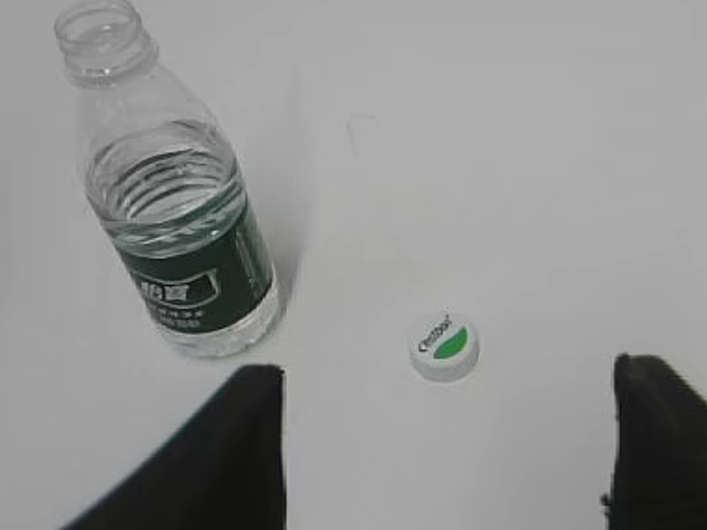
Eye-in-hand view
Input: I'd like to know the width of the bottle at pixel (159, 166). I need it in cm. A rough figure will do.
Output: The real-world width of the bottle at pixel (159, 166) is close to 6 cm.
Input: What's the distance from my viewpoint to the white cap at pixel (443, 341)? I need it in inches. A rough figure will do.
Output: The depth of the white cap at pixel (443, 341) is 16 in.
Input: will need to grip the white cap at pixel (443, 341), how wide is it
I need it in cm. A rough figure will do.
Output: The estimated width of the white cap at pixel (443, 341) is 3 cm.
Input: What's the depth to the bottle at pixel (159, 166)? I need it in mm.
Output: The range from the camera to the bottle at pixel (159, 166) is 343 mm.
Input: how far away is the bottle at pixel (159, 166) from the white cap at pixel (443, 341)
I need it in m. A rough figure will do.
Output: As the crow flies, the white cap at pixel (443, 341) to the bottle at pixel (159, 166) is 0.14 m.
